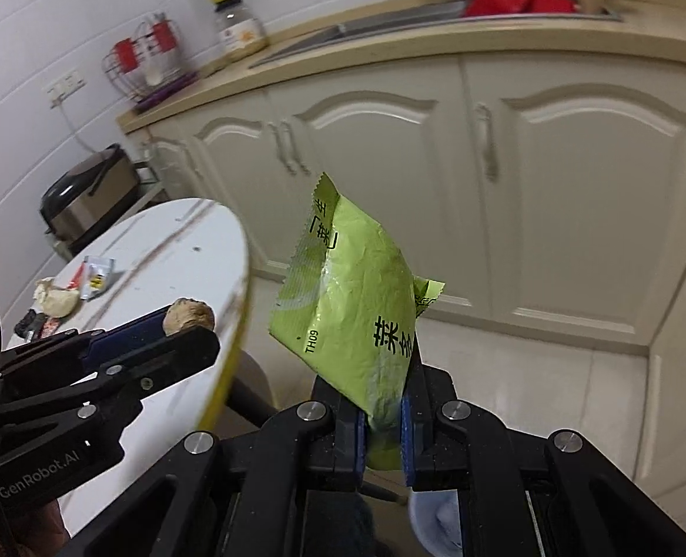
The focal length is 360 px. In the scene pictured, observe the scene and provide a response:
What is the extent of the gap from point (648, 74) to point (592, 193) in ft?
0.779

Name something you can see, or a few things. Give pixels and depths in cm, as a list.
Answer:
- green wrapper (350, 305): 9.2 cm

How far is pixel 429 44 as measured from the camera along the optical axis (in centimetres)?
45.5

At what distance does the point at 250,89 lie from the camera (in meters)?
0.717

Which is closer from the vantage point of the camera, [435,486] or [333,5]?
[435,486]

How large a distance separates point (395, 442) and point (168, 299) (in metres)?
0.321

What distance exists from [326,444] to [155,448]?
0.214 m

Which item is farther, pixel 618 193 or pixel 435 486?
pixel 618 193

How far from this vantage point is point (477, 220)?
2.254 ft

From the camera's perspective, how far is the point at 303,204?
3.094ft

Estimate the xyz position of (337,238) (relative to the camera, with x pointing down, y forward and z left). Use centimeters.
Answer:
(-1.1, 9.9, 0.2)

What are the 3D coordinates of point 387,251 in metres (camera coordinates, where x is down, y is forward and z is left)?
(-0.008, 0.102, -0.013)

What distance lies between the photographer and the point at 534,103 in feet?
1.465

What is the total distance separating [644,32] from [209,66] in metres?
1.394

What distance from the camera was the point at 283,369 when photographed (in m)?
1.134

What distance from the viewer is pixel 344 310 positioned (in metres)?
0.092

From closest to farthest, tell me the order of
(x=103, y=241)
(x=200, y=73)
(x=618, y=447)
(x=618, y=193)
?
(x=618, y=193), (x=103, y=241), (x=618, y=447), (x=200, y=73)

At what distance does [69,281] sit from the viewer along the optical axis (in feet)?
1.638
